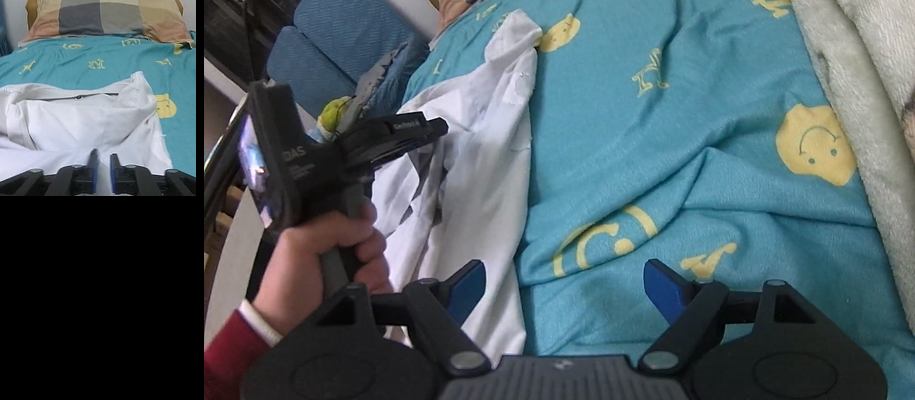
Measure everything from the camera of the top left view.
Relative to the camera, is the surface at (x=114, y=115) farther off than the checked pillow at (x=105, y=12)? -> no
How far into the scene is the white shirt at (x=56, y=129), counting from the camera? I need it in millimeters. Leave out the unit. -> 230
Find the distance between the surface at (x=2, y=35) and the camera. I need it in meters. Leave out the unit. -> 0.912
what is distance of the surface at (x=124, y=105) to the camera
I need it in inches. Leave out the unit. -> 10.6
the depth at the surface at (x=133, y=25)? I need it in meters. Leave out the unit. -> 0.717
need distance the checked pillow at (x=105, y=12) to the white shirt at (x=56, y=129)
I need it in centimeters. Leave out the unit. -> 64.3
